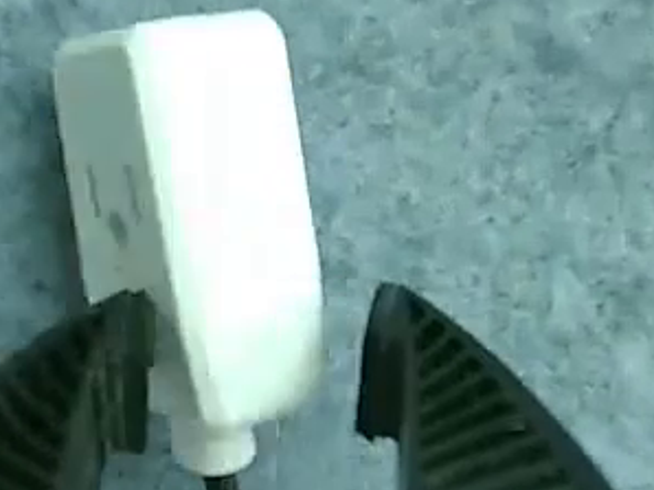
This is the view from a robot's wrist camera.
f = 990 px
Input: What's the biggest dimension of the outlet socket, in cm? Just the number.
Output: 5.4
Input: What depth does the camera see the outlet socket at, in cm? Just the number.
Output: 11.1
